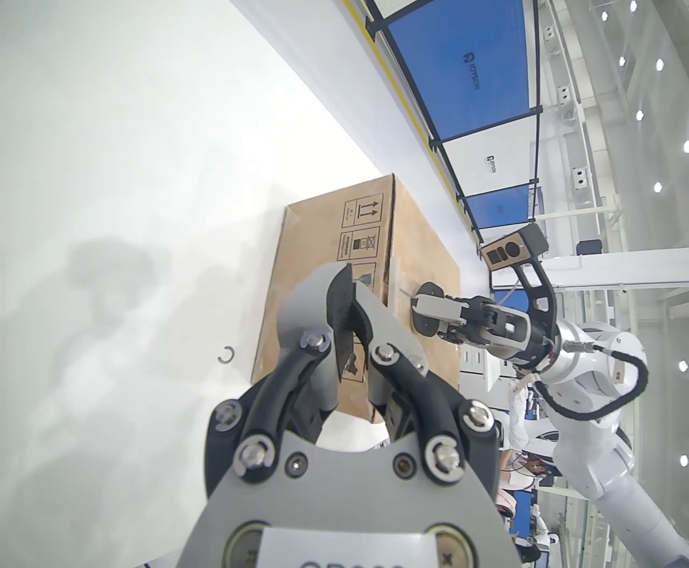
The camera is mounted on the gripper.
Measured point to point, pixel (x=527, y=123) and the box at (x=370, y=251) are 137.1 in apart.
Measured in 3D, the distance from pixel (x=578, y=161) to pixel (x=468, y=39) is 155.2 in.
The box at (x=370, y=251) appears at a camera distance of 9.9 in.
